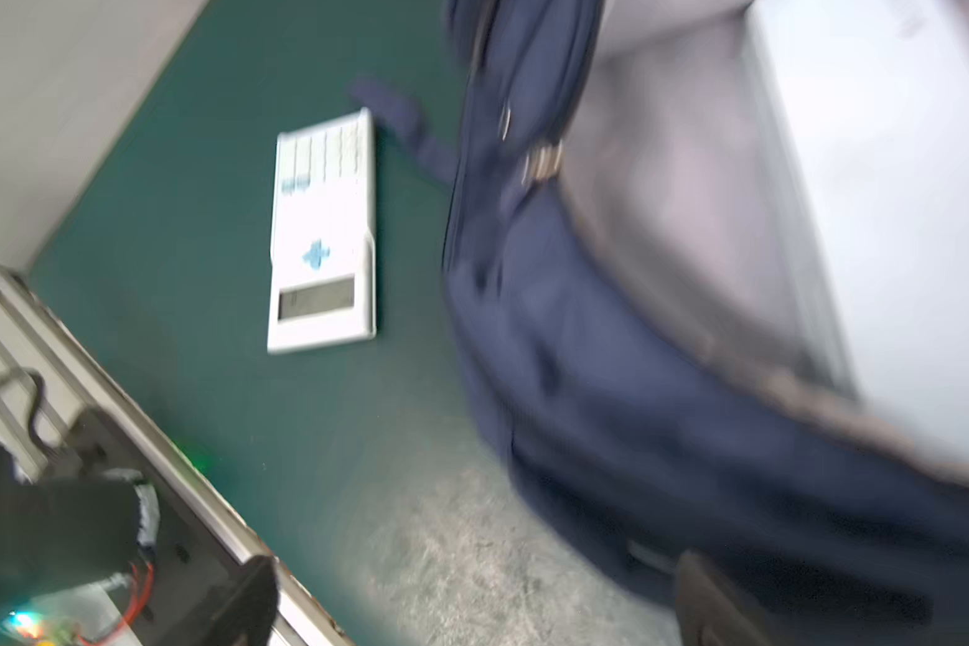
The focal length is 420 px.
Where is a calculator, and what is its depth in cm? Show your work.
Location: (321, 233)
Edge pixels: (319, 124), (321, 345)
Apparent span = √((321 - 319)² + (345 - 124)²) = 221 px
True span ≈ 16.9 cm
Distance from the camera = focal length · true span / apparent span = 420 · 16.9 / 221 = 32.1 cm
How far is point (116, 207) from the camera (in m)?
0.397
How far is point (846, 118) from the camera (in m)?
0.170
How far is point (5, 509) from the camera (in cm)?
20.2
